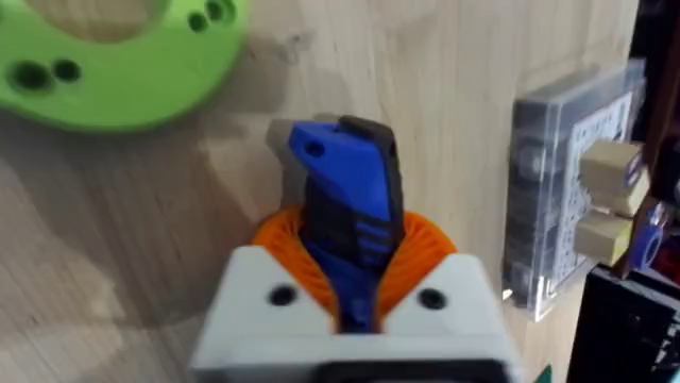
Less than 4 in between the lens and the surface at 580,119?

no

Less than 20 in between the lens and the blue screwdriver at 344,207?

yes

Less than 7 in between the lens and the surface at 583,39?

no

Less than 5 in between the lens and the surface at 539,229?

no

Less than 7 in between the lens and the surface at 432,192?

no

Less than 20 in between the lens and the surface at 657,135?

no

